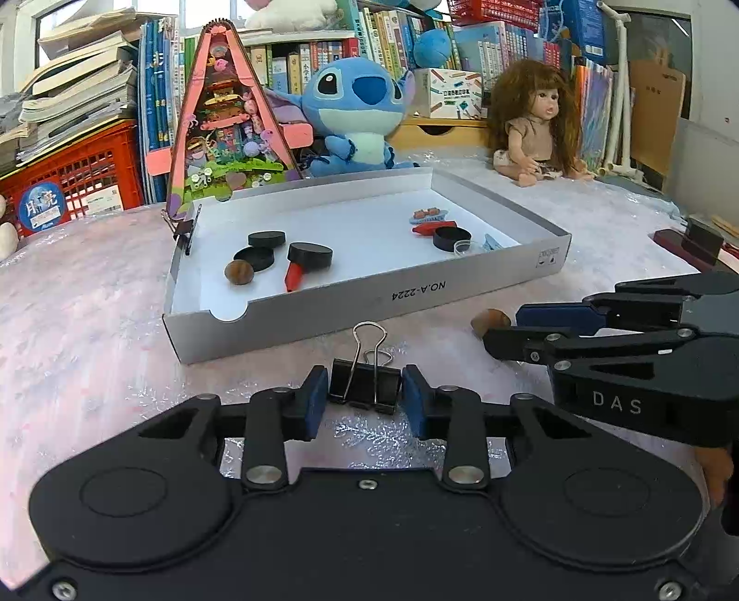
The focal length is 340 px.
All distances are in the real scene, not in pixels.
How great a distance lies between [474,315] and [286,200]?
25.3cm

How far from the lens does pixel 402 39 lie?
52.1cm

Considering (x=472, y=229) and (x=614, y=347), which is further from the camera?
(x=472, y=229)

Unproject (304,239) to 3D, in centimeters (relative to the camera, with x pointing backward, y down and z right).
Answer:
(-31.2, -4.8, -5.8)

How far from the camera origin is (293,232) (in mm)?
325

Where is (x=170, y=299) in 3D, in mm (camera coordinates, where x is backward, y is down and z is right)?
(-179, 5, -116)

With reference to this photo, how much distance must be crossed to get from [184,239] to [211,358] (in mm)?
132

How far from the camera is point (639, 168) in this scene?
64.5 cm

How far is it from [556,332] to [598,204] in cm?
43.5

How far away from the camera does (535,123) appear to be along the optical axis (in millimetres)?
517

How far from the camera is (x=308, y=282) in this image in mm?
250

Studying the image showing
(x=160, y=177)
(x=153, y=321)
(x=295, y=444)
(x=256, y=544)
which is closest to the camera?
(x=256, y=544)

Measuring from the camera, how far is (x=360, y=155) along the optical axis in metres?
0.437

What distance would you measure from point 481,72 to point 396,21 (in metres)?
0.194

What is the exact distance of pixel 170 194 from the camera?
37.0cm

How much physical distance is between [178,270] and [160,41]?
0.396 m

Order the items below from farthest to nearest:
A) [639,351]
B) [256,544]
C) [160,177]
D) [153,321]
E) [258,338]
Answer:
[160,177] → [153,321] → [258,338] → [639,351] → [256,544]

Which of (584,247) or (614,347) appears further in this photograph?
(584,247)

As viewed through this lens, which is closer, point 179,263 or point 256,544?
point 256,544

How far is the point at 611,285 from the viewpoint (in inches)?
9.92

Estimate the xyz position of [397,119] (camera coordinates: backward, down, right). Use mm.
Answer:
(-446, -243, 42)

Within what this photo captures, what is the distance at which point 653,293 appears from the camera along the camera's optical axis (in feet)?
0.477

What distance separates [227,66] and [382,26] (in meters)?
0.342
